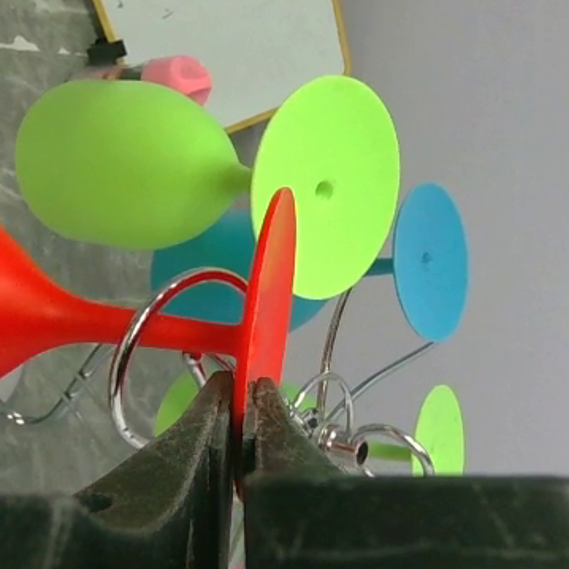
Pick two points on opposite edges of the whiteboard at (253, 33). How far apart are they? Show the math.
Real size: about 21.7 cm
Edges: (106, 33), (343, 33)
Size in pixels = 343 - 106 = 237 px
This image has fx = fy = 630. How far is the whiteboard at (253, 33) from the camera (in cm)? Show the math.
Distance from the camera = focal length * real size / size in pixels = 630 * 21.7 / 237 = 57.7 cm
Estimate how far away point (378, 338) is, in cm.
68.3
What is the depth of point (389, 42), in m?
0.602
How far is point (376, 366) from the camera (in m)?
0.692
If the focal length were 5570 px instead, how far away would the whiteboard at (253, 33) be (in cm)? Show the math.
Distance from the camera = focal length * real size / size in pixels = 5570 * 21.7 / 237 = 510.0 cm
